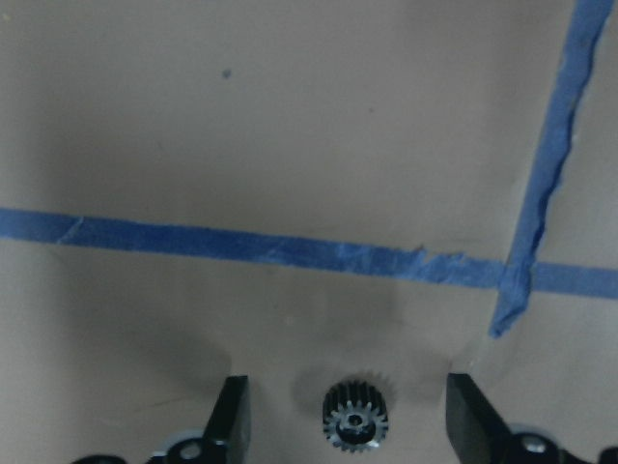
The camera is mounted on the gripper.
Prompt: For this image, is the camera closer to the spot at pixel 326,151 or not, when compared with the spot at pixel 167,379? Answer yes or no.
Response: Yes.

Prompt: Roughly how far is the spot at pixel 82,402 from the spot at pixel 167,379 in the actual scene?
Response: Around 3.4 cm.

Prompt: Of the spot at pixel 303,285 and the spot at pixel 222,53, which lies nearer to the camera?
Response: The spot at pixel 222,53.

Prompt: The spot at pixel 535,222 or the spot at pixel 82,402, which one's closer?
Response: The spot at pixel 535,222.

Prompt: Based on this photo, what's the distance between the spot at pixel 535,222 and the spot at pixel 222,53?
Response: Around 10.4 cm.

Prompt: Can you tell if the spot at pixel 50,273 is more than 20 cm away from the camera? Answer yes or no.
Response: No.

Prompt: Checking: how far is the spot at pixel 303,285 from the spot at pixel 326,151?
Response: Around 4.3 cm.

